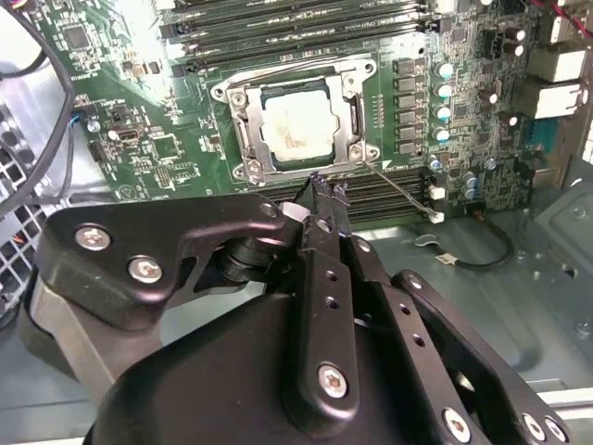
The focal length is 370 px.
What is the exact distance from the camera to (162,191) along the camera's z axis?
26.7 cm

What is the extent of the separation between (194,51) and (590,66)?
220 mm

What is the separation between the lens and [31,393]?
8.04 inches

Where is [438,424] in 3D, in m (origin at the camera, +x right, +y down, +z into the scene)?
(0.025, 0.035, 0.062)

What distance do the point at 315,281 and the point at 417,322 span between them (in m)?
0.027

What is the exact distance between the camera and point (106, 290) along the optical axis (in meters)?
0.064

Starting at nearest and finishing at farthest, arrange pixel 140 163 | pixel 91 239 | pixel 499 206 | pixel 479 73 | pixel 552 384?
pixel 91 239, pixel 552 384, pixel 479 73, pixel 140 163, pixel 499 206

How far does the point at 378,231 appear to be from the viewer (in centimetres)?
28.6

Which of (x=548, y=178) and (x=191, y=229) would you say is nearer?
(x=191, y=229)

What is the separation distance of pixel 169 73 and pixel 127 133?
0.050 meters

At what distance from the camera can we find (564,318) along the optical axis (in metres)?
0.192

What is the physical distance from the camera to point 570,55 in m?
0.194

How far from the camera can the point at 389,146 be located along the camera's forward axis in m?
0.250

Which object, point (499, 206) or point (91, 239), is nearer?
point (91, 239)

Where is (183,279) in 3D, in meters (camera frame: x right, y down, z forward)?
(-0.027, 0.014, 0.090)

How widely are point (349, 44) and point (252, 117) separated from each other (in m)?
0.072

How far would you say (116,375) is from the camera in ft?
0.202

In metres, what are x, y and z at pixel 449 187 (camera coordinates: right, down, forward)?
(0.113, -0.024, 0.266)

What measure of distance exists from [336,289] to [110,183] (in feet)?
0.755

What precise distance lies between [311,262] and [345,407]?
0.041 m

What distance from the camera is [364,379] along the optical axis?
75 mm

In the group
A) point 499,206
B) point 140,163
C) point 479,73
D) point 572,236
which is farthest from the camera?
point 499,206

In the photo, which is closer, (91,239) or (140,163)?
(91,239)
